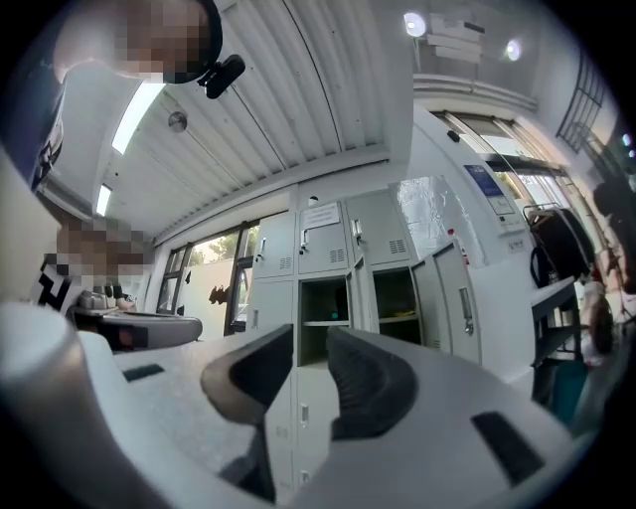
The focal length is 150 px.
1. Tell me how far into the scene the point at (283, 183) sits, measured from the camera. [m]
I'd estimate 1.75 meters.
2. How far is the point at (279, 230) from me, looking through this camera? [m]
About 0.94 meters from the camera.
3. between the point at (228, 173) and the point at (323, 264) which is further from camera
The point at (228, 173) lies farther out.
